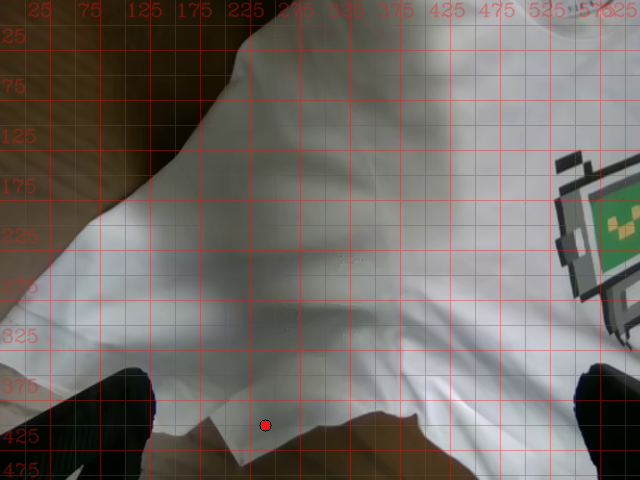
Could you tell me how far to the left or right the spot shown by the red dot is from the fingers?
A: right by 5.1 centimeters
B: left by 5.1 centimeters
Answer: B
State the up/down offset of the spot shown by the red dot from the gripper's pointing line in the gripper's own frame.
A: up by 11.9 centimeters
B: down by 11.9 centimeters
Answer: B
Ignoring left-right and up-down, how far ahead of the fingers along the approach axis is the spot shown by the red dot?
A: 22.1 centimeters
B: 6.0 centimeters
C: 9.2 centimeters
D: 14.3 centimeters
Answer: C
